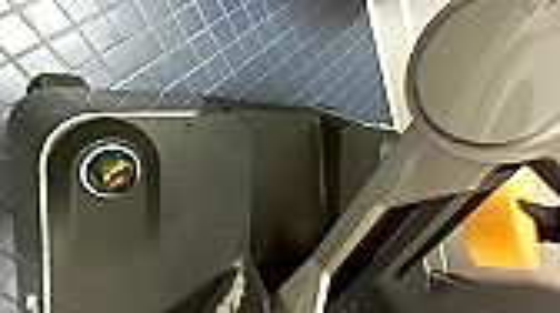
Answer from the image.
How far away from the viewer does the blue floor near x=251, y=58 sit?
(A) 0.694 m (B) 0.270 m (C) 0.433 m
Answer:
A
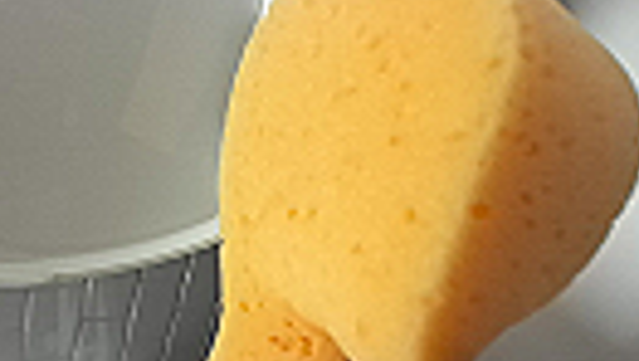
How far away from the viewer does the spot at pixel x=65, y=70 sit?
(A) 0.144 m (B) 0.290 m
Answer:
B
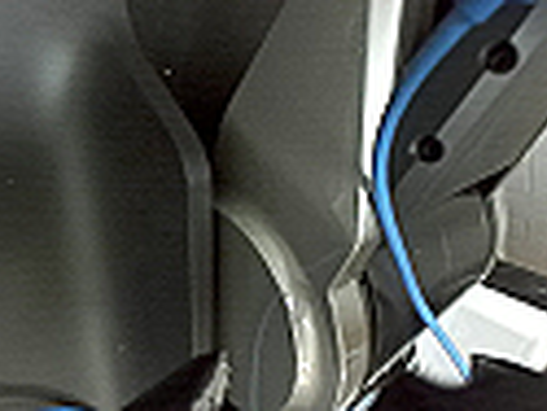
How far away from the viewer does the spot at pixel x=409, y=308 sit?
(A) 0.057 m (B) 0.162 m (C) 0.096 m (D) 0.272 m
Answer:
B
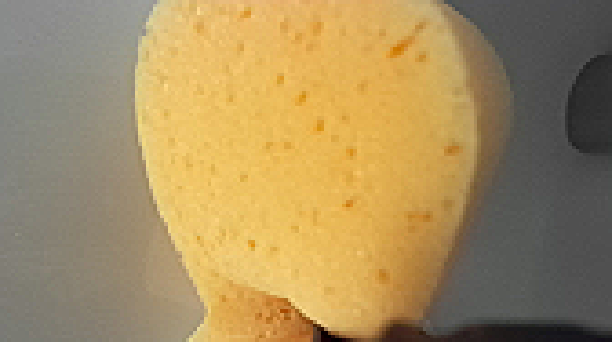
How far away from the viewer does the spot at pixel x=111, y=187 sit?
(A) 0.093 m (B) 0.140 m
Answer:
B
